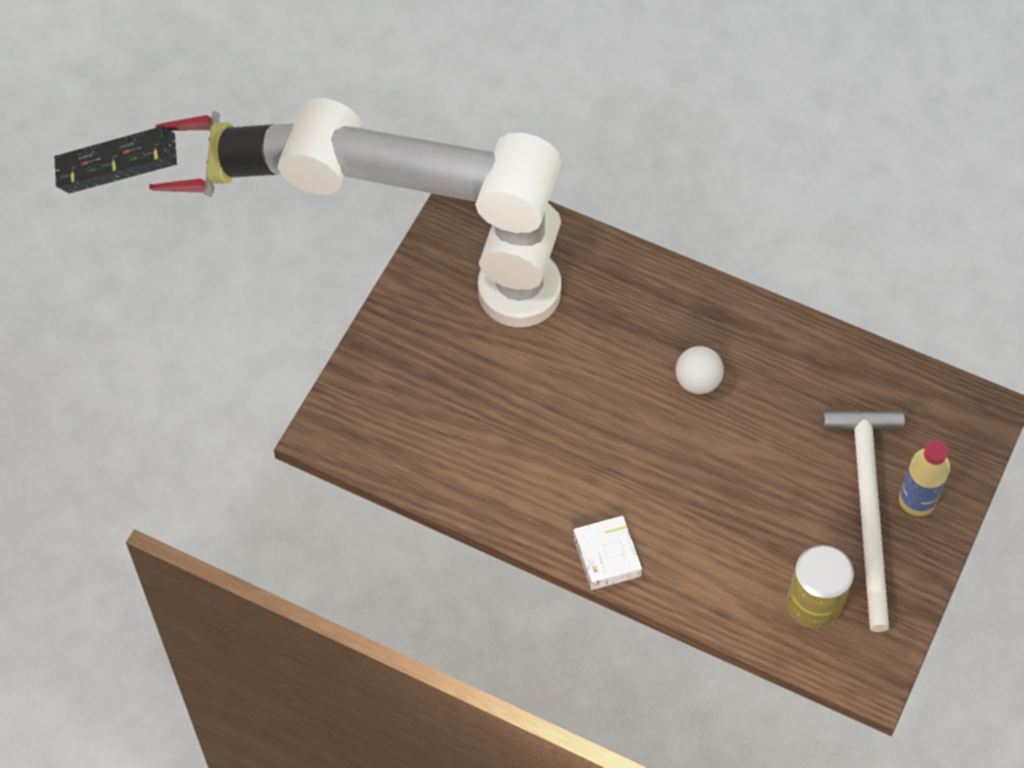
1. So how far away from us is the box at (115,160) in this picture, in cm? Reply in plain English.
The box at (115,160) sits 304 cm from the camera.
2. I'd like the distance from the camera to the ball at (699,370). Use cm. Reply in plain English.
The z-distance from the camera to the ball at (699,370) is 294 cm.
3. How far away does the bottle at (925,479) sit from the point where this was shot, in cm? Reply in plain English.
From where the picture was taken, the bottle at (925,479) is about 281 cm away.
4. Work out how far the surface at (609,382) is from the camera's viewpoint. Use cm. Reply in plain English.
The z-distance from the camera to the surface at (609,382) is 300 cm.
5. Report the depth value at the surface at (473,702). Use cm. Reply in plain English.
The surface at (473,702) is at a depth of 249 cm.
